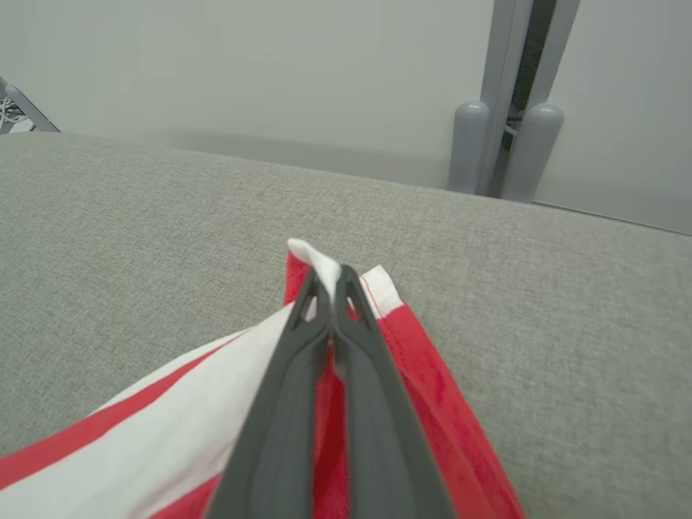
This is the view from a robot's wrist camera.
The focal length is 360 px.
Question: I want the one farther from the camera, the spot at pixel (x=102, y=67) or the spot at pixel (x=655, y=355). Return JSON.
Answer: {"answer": "spot at pixel (x=102, y=67)"}

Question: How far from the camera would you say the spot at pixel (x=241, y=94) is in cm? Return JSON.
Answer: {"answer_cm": 52}

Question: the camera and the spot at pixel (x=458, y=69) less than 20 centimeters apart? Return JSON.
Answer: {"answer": false}

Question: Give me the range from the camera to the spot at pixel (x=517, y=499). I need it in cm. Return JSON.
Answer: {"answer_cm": 11}

